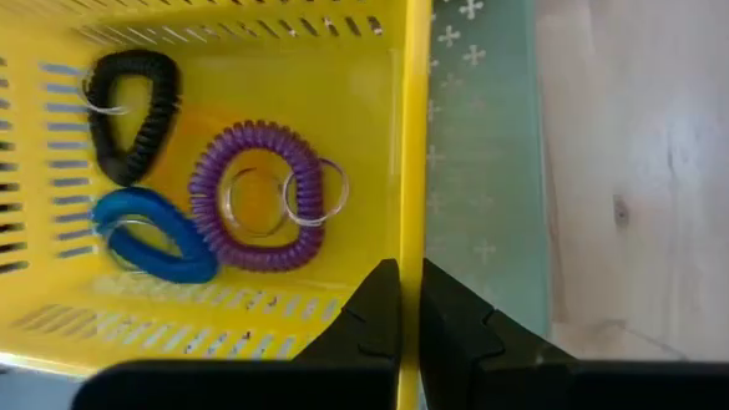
Prompt: Please determine whether the point at [449, 61] is closer to the camera than the point at [639, 212]. Return a boolean.
Response: false

Prompt: Along the viewing direction, how far away is the point at [436, 123]? Roughly is fine.
Response: ~29 centimeters

Prompt: Report the depth value at the point at [439, 252]. Roughly is fine.
Response: ~29 centimeters

Prompt: What is the distance between the camera and the point at [487, 187]? Roughly is fine.
Response: ~27 centimeters

